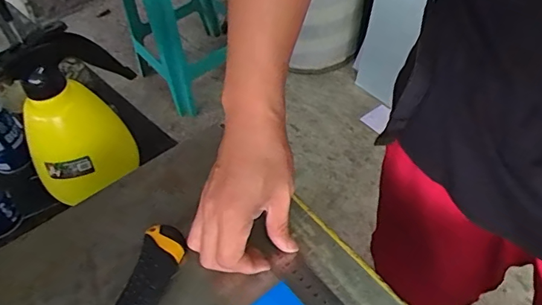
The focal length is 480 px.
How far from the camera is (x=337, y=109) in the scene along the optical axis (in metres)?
1.62

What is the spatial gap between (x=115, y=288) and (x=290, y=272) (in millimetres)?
163

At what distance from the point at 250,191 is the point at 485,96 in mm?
209

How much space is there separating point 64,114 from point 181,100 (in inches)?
41.17

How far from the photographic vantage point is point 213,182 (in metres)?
0.41

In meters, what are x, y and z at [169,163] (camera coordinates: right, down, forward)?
(-0.113, 0.013, 0.537)

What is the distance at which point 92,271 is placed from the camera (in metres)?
0.46

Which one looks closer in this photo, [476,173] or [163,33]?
[476,173]

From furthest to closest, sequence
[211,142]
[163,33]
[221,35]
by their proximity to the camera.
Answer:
[221,35], [163,33], [211,142]

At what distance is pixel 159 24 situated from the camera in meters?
1.54

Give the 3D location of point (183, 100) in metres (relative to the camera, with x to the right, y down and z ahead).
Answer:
(-0.302, -0.179, 1.659)

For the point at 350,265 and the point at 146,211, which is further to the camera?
the point at 146,211

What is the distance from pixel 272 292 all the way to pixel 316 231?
0.256 ft

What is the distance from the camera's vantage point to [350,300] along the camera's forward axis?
16.39 inches

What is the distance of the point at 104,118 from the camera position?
685 millimetres

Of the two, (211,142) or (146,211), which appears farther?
(211,142)

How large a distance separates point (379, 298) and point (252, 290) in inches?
4.57

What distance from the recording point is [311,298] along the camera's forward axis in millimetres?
417

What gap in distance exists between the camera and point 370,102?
1.65 m

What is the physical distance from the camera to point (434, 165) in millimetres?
490

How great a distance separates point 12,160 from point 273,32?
0.58 metres

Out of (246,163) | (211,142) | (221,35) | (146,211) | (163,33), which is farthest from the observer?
(221,35)

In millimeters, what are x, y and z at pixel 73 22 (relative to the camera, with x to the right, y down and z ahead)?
(-892, -587, 2176)
